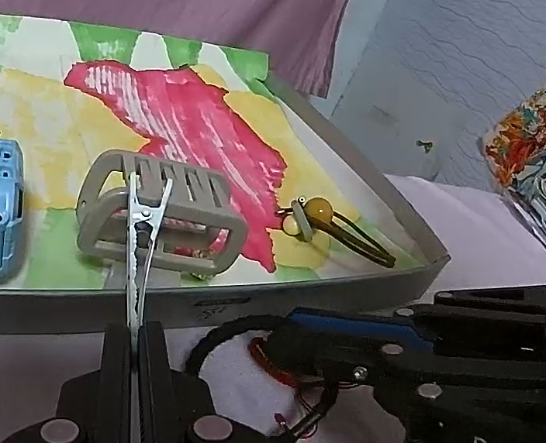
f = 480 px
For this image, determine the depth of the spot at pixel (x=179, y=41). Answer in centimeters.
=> It's about 35.8 cm away.
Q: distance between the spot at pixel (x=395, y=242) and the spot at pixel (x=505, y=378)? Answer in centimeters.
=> Approximately 18.4 cm.
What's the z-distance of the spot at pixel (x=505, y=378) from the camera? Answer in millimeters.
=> About 120 mm from the camera.
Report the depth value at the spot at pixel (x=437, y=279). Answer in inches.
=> Depth: 12.8 in.
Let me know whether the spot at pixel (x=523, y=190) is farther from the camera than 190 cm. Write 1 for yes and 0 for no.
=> 0
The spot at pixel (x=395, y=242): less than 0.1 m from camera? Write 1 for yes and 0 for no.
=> 0
